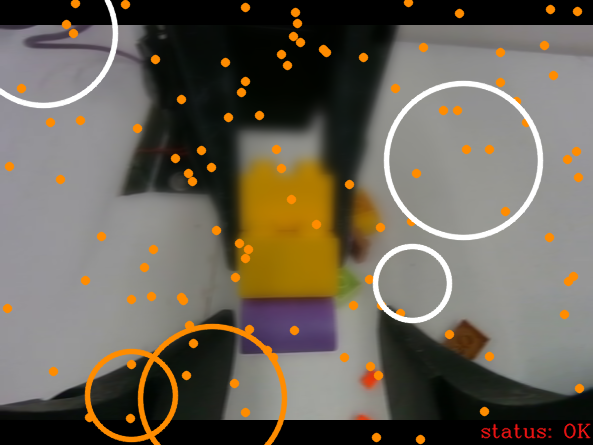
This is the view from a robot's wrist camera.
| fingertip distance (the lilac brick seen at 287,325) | 2.0 cm |
